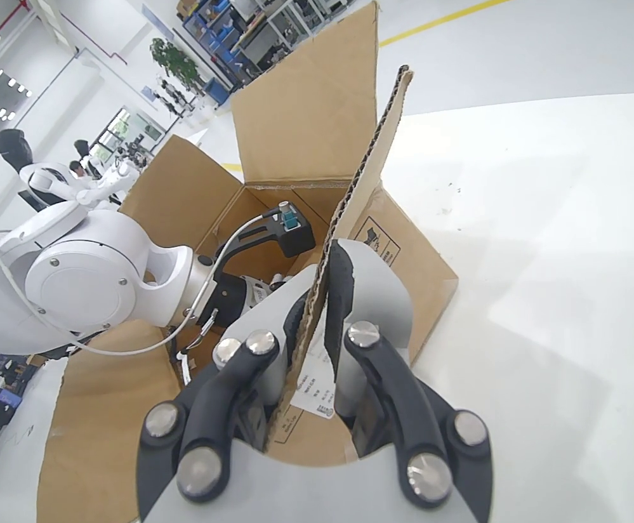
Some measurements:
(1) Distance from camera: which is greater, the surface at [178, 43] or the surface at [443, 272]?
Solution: the surface at [178, 43]
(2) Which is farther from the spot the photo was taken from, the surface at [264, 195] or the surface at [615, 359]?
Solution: the surface at [264, 195]
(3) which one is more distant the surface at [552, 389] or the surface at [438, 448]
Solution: the surface at [552, 389]
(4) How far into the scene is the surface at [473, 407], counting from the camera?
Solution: 10.1 in
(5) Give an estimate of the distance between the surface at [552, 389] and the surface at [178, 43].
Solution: 288.9 in
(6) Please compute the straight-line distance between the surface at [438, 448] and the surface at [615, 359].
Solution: 9.8 in
